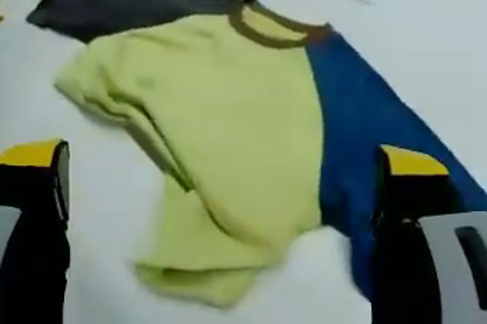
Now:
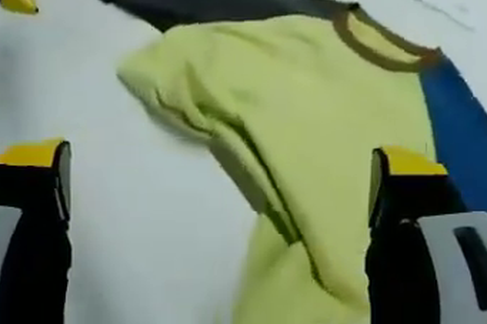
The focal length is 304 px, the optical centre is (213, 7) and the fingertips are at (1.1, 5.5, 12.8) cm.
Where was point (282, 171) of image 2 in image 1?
[176, 137]
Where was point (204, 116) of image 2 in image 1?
[117, 103]
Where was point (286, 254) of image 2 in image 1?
[184, 200]
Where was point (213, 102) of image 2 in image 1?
[121, 90]
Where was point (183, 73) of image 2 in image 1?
[98, 73]
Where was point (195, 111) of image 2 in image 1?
[109, 100]
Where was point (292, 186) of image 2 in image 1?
[185, 147]
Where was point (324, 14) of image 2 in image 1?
[222, 11]
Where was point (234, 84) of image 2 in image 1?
[139, 75]
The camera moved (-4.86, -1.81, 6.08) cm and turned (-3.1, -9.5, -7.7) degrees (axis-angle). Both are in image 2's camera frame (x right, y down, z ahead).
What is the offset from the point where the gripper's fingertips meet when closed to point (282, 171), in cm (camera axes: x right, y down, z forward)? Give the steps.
In image 1: (176, 137)
Lens distortion: too large to triangulate
Depth ~ 17.3 cm
Right of the camera ~ 4.5 cm
Down from the camera ~ 10.7 cm
From the fingertips = (right, down, depth) - fingertips = (4.5, 10.7, 17.3) - (1.1, 5.5, 12.8) = (3.4, 5.2, 4.5) cm
Between the fingers? no
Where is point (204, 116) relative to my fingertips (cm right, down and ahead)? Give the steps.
In image 1: (117, 103)
Lens distortion: noticeable, but triangulation still works here
Without the rotation = (117, 103) rotated by (3.1, 9.5, 7.7) degrees = (161, 72)
Shift in y = 72 - 116 = -44 px
Pixels from centre = 72 - 7 = 65 px
Depth = (focal length * move down - pixels from centre * move ahead) / shift = (304 * (-1.81) - 65 * 6.08) / (-44) = (-550.24 - 395.2) / (-44) = -945.44 / (-44) = 21.5 cm
Right of the camera ~ -0.6 cm
Down from the camera ~ 8.1 cm
From the fingertips = (right, down, depth) - fingertips = (-0.6, 8.1, 21.5) - (1.1, 5.5, 12.8) = (-1.7, 2.6, 8.7) cm
Between the fingers? no
